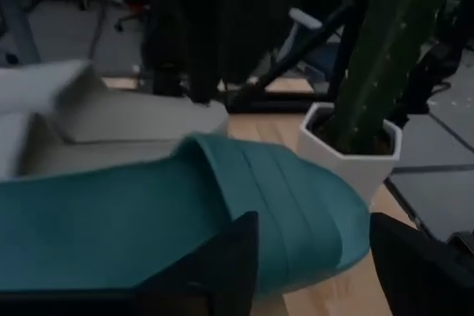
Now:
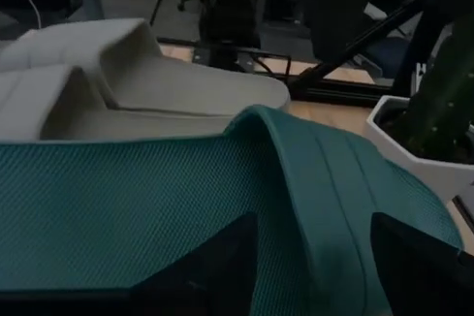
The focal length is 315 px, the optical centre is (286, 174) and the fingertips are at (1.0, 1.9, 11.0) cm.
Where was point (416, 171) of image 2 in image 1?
[343, 166]
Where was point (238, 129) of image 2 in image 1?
[181, 153]
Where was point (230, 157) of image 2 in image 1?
[176, 175]
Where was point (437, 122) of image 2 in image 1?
[357, 123]
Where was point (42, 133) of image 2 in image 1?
[17, 170]
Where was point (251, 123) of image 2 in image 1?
[191, 148]
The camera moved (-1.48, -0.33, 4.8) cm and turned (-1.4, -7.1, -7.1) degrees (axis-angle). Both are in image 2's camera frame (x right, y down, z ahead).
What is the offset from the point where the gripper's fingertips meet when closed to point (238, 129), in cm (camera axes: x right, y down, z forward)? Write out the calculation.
Match in image 1: (181, 153)
Lens distortion: small
With the camera's turn undone = (181, 153) rotated by (1.4, 7.1, 7.1) degrees = (226, 136)
Shift in x = 226 − 238 = -12 px
Pixels from centre = 226 − 286 = -60 px
Depth = (focal length × move right − pixels from centre × move ahead) / shift = (315 × (-1.48) − (-60) × 4.8) / (-12) = (-466.2 − (-288)) / (-12) = -178.2 / (-12) = 14.8 cm
Right of the camera = (x − centre x) × depth / focal length = (238 − 286) × 14.8 / 315 = -2.3 cm
Down from the camera = (y − centre y) × depth / focal length = (129 − 174) × 14.8 / 315 = -2.1 cm
From the fingertips = (right, down, depth) − fingertips = (-2.3, -2.1, 14.8) − (1.0, 1.9, 11.0) = (-3.3, -4.0, 3.8) cm
Between the fingers? no
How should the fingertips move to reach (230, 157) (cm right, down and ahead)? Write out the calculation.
Match in image 1: (176, 175)
Lens distortion: small
With the camera's turn undone = (176, 175) rotated by (1.4, 7.1, 7.1) degrees = (219, 157)
Shift in x = 219 − 230 = -11 px
Pixels from centre = 219 − 286 = -67 px
Depth = (focal length × move right − pixels from centre × move ahead) / shift = (315 × (-1.48) − (-67) × 4.8) / (-11) = (-466.2 − (-321.6)) / (-11) = -144.6 / (-11) = 13.1 cm
Right of the camera = (x − centre x) × depth / focal length = (230 − 286) × 13.1 / 315 = -2.3 cm
Down from the camera = (y − centre y) × depth / focal length = (157 − 174) × 13.1 / 315 = -0.7 cm
From the fingertips = (right, down, depth) − fingertips = (-2.3, -0.7, 13.1) − (1.0, 1.9, 11.0) = (-3.3, -2.6, 2.1) cm
Between the fingers? no
